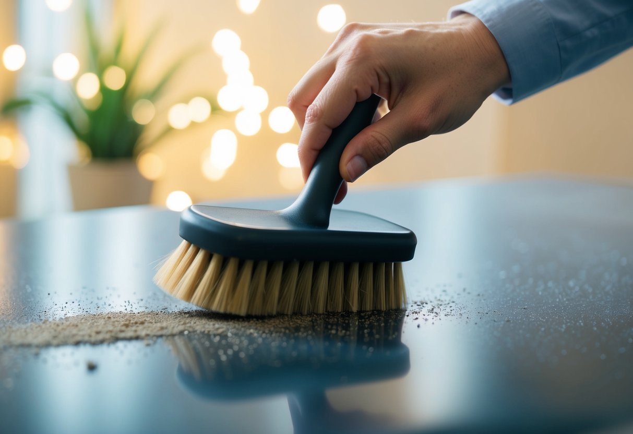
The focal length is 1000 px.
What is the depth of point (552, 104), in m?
1.556
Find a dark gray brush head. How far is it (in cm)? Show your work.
Location: (305, 218)
Edges: (186, 239), (407, 229)
Apparent span = sqrt((407 - 186)**2 + (239 - 229)**2) = 221 px
Real span ~ 12.0 cm
Depth = focal length * real span / apparent span = 1000 * 12.0 / 221 = 54.3 cm
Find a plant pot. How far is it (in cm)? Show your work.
Location: (107, 184)
Edges: (70, 184), (151, 185)
Apparent span = sqrt((151 - 70)**2 + (185 - 184)**2) = 81 px
Real span ~ 15.0 cm
Depth = focal length * real span / apparent span = 1000 * 15.0 / 81 = 185.2 cm
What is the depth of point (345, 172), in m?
0.552
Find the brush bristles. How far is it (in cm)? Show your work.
Location: (279, 285)
Edges: (156, 277), (404, 292)
Apparent span = sqrt((404 - 156)**2 + (292 - 277)**2) = 248 px
Real span ~ 13.4 cm
Depth = focal length * real span / apparent span = 1000 * 13.4 / 248 = 54.0 cm
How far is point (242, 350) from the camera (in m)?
0.480
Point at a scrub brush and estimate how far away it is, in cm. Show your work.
Location: (293, 249)
Edges: (154, 279), (405, 228)
Apparent span = sqrt((405 - 154)**2 + (279 - 228)**2) = 256 px
Real span ~ 13.8 cm
Depth = focal length * real span / apparent span = 1000 * 13.8 / 256 = 53.9 cm
